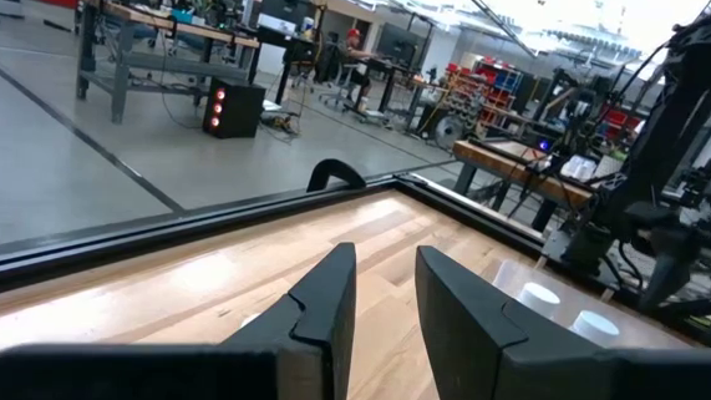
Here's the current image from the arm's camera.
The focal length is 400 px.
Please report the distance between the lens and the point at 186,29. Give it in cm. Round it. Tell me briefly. The range from the camera to the point at 186,29 is 277 cm.
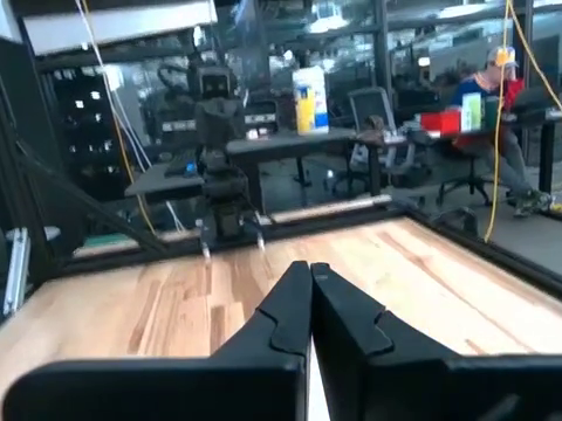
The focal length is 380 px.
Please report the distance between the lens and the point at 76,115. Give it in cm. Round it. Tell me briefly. The range from the camera to the point at 76,115 is 327 cm.
